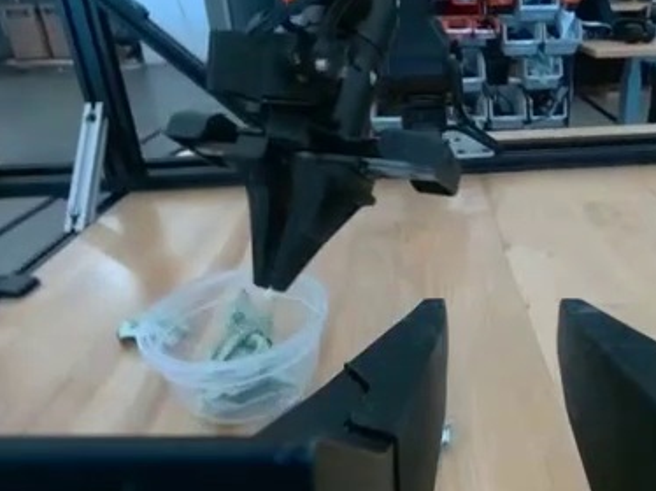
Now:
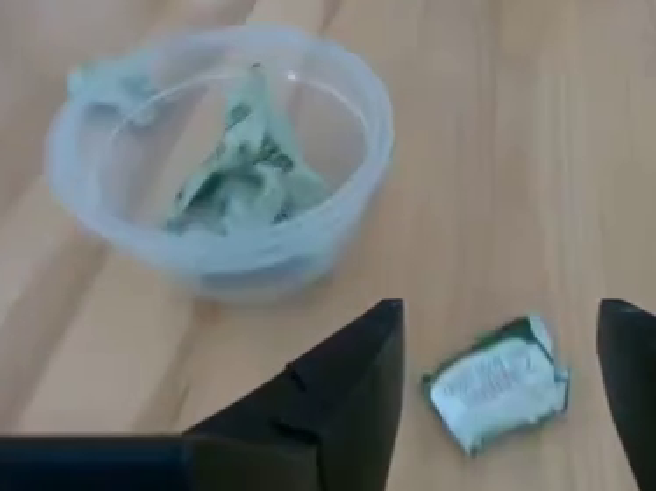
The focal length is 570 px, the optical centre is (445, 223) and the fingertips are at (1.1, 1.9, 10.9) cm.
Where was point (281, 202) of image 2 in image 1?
[268, 347]
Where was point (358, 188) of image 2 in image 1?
[313, 327]
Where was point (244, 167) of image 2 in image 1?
[243, 342]
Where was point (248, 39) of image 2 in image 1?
[237, 277]
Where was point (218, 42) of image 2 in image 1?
[217, 282]
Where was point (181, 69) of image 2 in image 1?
[195, 302]
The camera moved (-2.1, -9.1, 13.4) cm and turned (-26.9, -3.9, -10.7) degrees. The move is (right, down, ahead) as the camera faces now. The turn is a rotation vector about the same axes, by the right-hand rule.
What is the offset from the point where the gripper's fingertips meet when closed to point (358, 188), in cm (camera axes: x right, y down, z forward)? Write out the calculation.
Same point in image 1: (313, 327)
Lens distortion: small
With the camera's turn undone = (313, 327) rotated by (26.9, 3.9, 10.7) degrees = (358, 32)
Shift in y = 32 − 188 = -156 px
Pixels from centre = 32 − 223 = -191 px
Depth = (focal length × move down − pixels from centre × move ahead) ÷ shift = (570 × (-9.1) − (-191) × 13.4) ÷ (-156) = (-5187 − (-2559.4)) ÷ (-156) = -2627.6 ÷ (-156) = 16.8 cm
Right of the camera = (x − centre x) × depth ÷ focal length = (358 − 445) × 16.8 ÷ 570 = -2.6 cm
Down from the camera = (y − centre y) × depth ÷ focal length = (188 − 223) × 16.8 ÷ 570 = -1.0 cm
Offset = (right, down, depth) − fingertips = (-2.6, -1.0, 16.8) − (1.1, 1.9, 10.9) = (-3.7, -2.9, 5.9) cm
If I closed now, would that point be between the fingertips? no
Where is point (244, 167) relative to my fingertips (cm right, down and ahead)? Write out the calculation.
Same point in image 1: (243, 342)
Lens distortion: small
With the camera's turn undone = (243, 342) rotated by (26.9, 3.9, 10.7) degrees = (288, 34)
Shift in y = 34 − 167 = -133 px
Pixels from centre = 34 − 223 = -189 px
Depth = (focal length × move down − pixels from centre × move ahead) ÷ shift = (570 × (-9.1) − (-189) × 13.4) ÷ (-133) = (-5187 − (-2532.6)) ÷ (-133) = -2654.4 ÷ (-133) = 20.0 cm
Right of the camera = (x − centre x) × depth ÷ focal length = (244 − 445) × 20.0 ÷ 570 = -7.1 cm
Down from the camera = (y − centre y) × depth ÷ focal length = (167 − 223) × 20.0 ÷ 570 = -2.0 cm
Offset = (right, down, depth) − fingertips = (-7.1, -2.0, 20.0) − (1.1, 1.9, 10.9) = (-8.2, -3.9, 9.1) cm
If I closed now, would that point be between the fingertips? no
